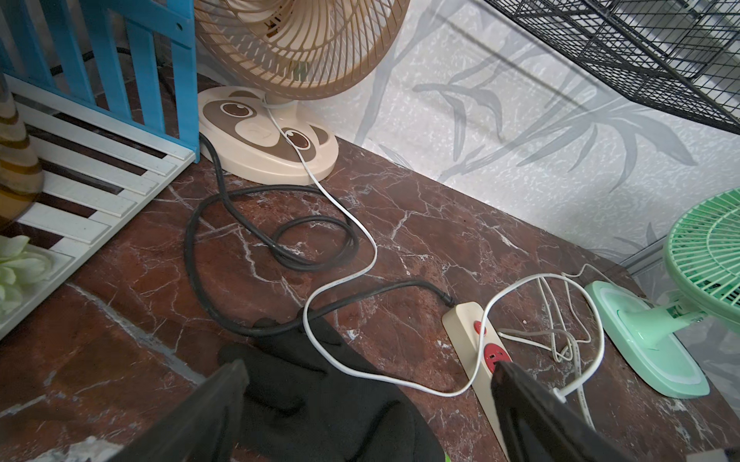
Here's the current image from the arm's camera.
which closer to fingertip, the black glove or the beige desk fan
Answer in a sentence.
It's the black glove that's closer.

